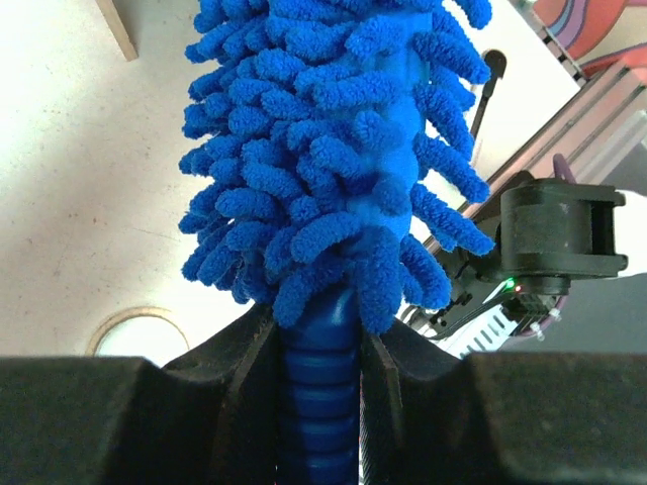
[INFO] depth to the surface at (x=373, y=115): 9.1 cm
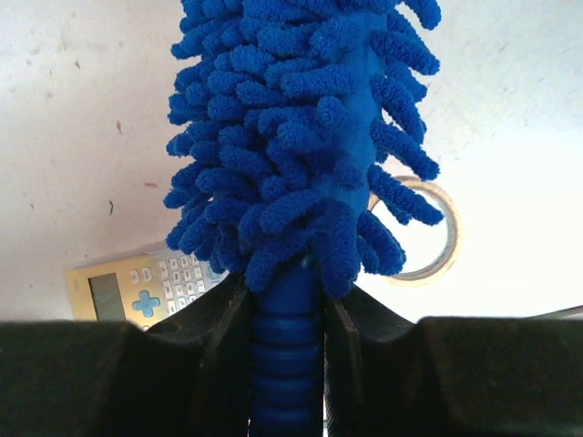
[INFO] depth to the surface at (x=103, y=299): 28.4 cm
